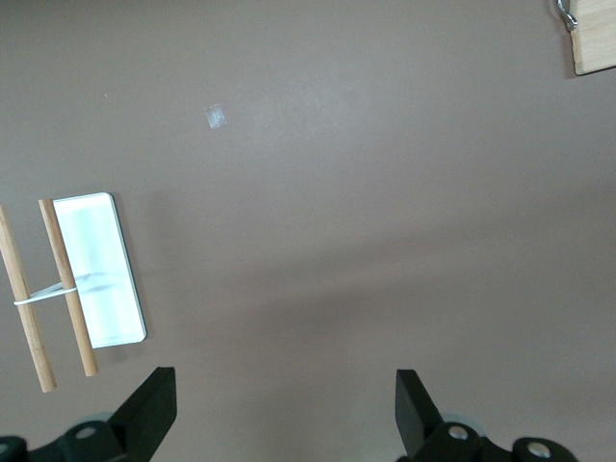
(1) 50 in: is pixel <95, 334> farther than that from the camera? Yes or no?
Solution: no
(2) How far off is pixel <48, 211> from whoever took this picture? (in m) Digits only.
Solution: 0.458
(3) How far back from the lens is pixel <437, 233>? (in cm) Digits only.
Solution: 56.2
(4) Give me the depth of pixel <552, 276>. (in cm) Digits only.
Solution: 56.9
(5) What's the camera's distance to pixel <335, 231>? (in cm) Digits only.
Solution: 56.4
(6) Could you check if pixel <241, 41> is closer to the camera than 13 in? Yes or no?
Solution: no
